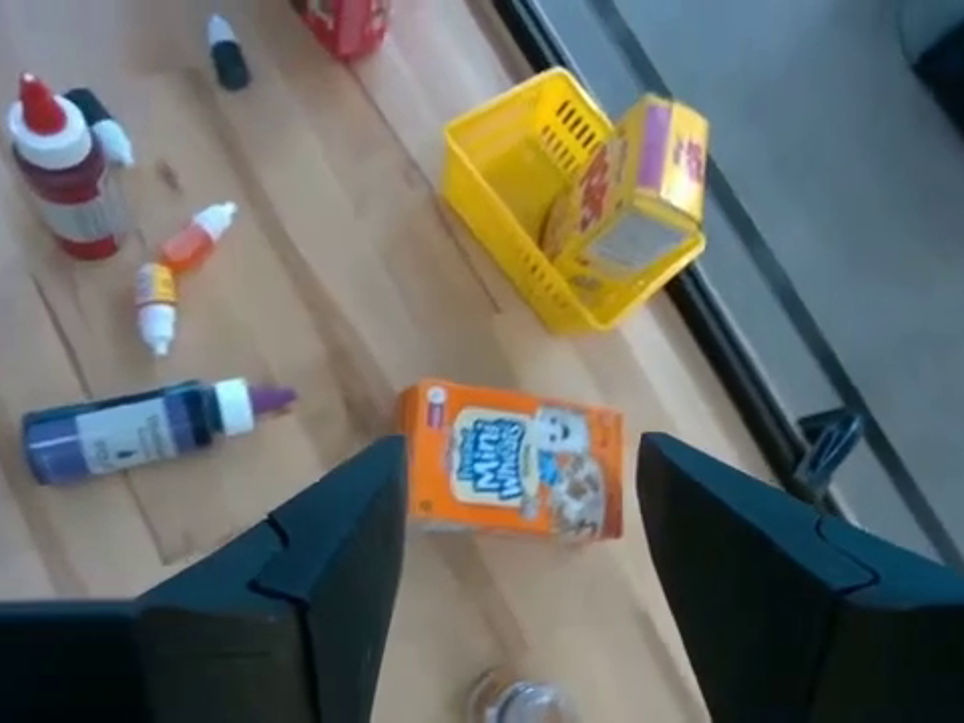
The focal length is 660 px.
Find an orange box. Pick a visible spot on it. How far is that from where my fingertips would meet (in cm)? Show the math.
Where the fingertips would meet: pixel (540, 466), depth ≈ 10.9 cm
Orange box: pixel (511, 466), depth ≈ 34.3 cm
Ahead = object depth - fingertip depth = 34.3 - 10.9 = 23.4 cm
Right of the fingertips ≈ 0.7 cm
Down from the fingertips ≈ 4.0 cm
Distance = √(ahead² + right² + down²) = √(23.4² + 0.7² + 4.0²) = 23.7 cm
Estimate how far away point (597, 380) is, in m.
0.428
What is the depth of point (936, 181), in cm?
213.3
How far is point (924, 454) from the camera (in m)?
1.699
